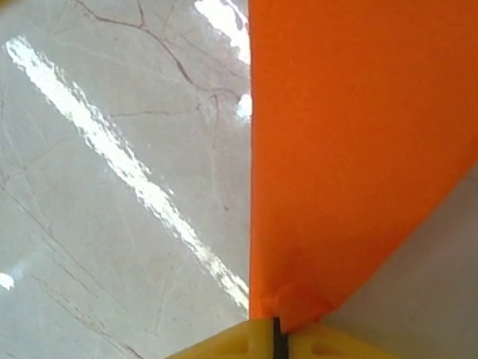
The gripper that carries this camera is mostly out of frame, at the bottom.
Operator: What lateral offset separates the paper located at (416, 26) from the gripper's fingertips in metres? Format: JSON Positive means left.
Robot: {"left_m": -0.016}
